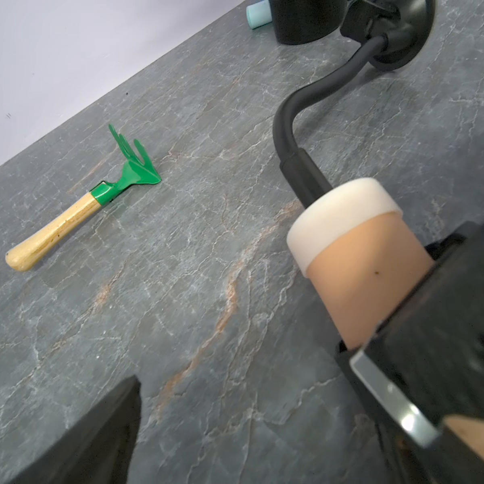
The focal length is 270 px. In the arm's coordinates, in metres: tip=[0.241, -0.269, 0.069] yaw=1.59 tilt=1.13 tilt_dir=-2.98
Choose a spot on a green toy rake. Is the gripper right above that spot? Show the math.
Green toy rake: pixel (139, 174)
Going straight down, the gripper lands at: (285, 411)
Error right in the image: about -0.131 m
Error up in the image: about 0.199 m
Image right, in the arm's axes = (cos(yaw), sin(yaw)) = (cos(1.59), sin(1.59)) = (-0.019, 1.000)
Image up, in the arm's axes = (-sin(yaw), cos(yaw)) = (-1.000, -0.019)
Move = error right * image right + error up * image up = -0.131 * (-0.019, 1.000) + 0.199 * (-1.000, -0.019) = (-0.197, -0.135) m
Target = tip + move = (0.241, -0.269) + (-0.197, -0.135) = (0.044, -0.404) m
Length of the move = sqrt((-0.197)^2 + (-0.135)^2) = 0.239 m
Lined up (within 0.02 m)? 0.239 >= 0.02, so no
